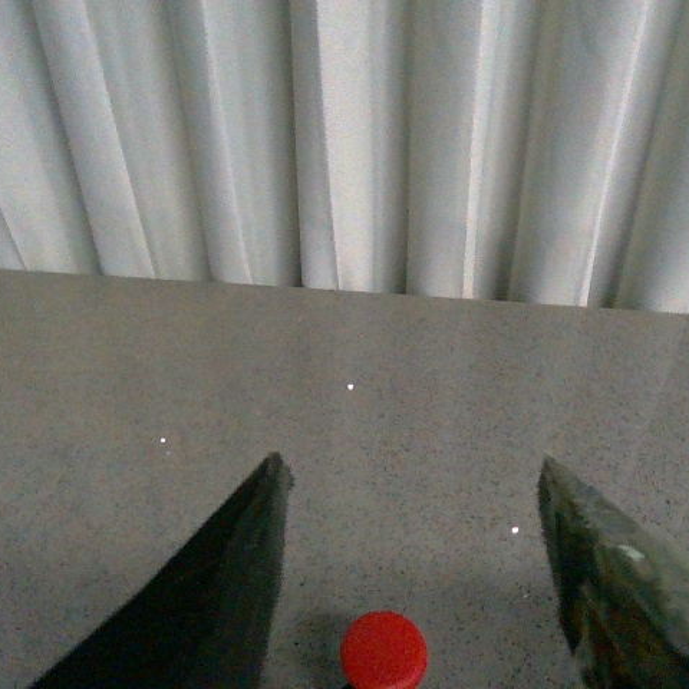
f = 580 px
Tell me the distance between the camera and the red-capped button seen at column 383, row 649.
I'd estimate 24.3 cm.
